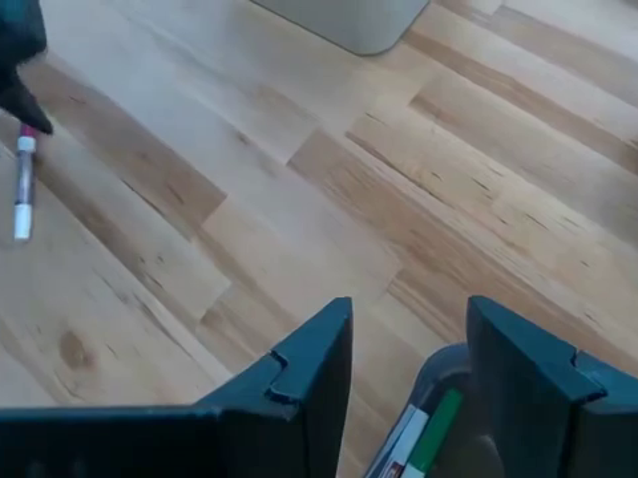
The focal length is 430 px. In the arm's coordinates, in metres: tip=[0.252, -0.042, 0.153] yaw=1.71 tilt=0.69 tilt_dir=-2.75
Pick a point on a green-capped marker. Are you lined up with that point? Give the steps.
Green-capped marker: at (428, 444)
Going straight down, the gripper lands at: (446, 349)
Error right in the picture: about -0.012 m
Error up in the picture: about -0.052 m
Picture right, in the arm's axes = (cos(yaw), sin(yaw)) = (cos(1.71), sin(1.71)) = (-0.139, 0.990)
Picture up, in the arm's axes = (-sin(yaw), cos(yaw)) = (-0.990, -0.139)
Move = error right * picture right + error up * picture up = -0.012 * (-0.139, 0.990) + (-0.052) * (-0.990, -0.139) = (0.053, -0.005) m
New position = tip + move = (0.252, -0.042) + (0.053, -0.005) = (0.305, -0.047) m
Distance to move = sqrt(0.053^2 + (-0.005)^2) = 0.053 m
Lined up (within 0.02 m)? 0.053 >= 0.02, so no
